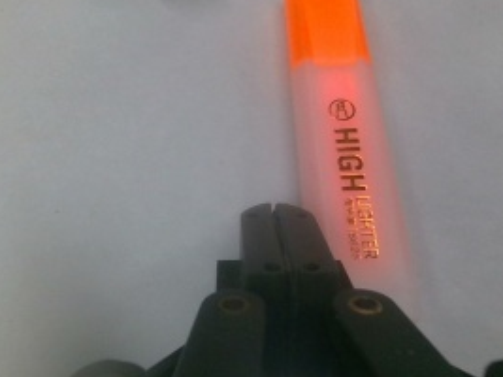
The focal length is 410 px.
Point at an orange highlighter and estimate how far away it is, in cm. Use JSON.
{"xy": [347, 174], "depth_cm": 10.8}
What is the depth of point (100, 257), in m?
0.119
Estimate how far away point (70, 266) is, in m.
0.119
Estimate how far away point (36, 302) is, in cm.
11.6
